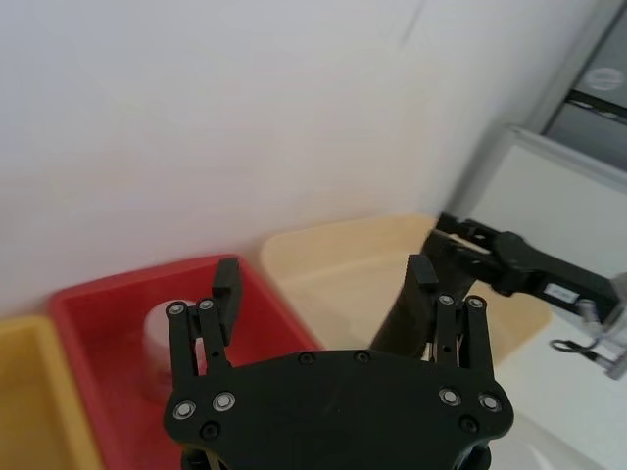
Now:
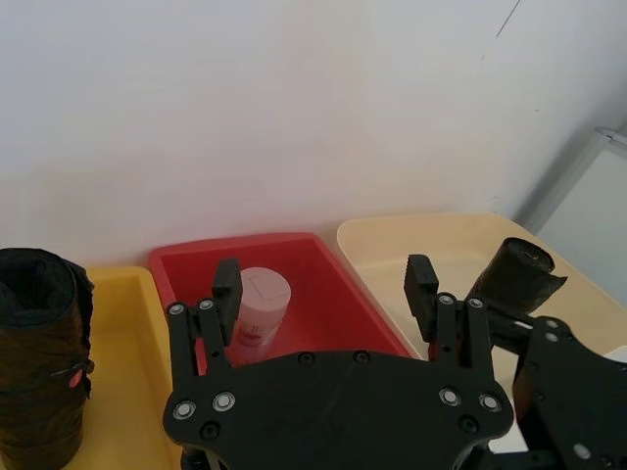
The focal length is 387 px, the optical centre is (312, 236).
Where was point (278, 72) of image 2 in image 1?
[174, 98]
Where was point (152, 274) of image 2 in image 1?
[53, 322]
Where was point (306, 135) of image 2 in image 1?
[214, 158]
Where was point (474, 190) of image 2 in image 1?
[398, 192]
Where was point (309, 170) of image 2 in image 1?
[222, 193]
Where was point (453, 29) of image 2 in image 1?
[356, 44]
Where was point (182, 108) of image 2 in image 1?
[64, 144]
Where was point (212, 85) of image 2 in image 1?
[97, 117]
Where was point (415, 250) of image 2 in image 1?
[345, 257]
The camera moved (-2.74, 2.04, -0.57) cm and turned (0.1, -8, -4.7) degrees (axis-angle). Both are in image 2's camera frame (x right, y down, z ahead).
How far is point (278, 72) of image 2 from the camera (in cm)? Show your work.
In image 1: (174, 98)
Lens distortion: small
With the camera's turn undone = (174, 98) rotated by (-0.1, 8, 4.7) degrees = (243, 95)
Disparity in x = 243 - 278 = -35 px
Pixels from centre = 243 - 312 = -69 px
Depth = (focal length * move right - pixels from centre * move ahead) / disparity = (387 * (-2.74) - (-69) * (-0.57)) / (-35) = (-1060.38 - 39.33) / (-35) = -1099.71 / (-35) = 31.4 cm
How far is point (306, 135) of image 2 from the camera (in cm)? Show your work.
In image 1: (214, 158)
Lens distortion: small
With the camera's turn undone = (214, 158) rotated by (-0.1, 8, 4.7) degrees = (276, 155)
Disparity in x = 276 - 306 = -30 px
Pixels from centre = 276 - 312 = -36 px
Depth = (focal length * move right - pixels from centre * move ahead) / disparity = (387 * (-2.74) - (-36) * (-0.57)) / (-30) = (-1060.38 - 20.52) / (-30) = -1080.9 / (-30) = 36.0 cm
